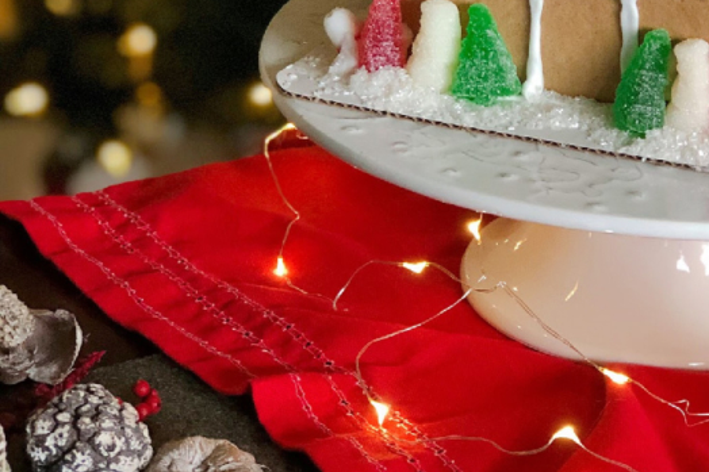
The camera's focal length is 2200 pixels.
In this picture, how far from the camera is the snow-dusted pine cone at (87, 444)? Looks like 63.9 cm.
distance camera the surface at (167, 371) About 71.9 cm from the camera.
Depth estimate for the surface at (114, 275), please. The depth is 77.7 cm.
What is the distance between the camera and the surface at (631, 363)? 72.4 cm or so.
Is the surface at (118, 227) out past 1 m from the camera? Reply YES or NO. NO
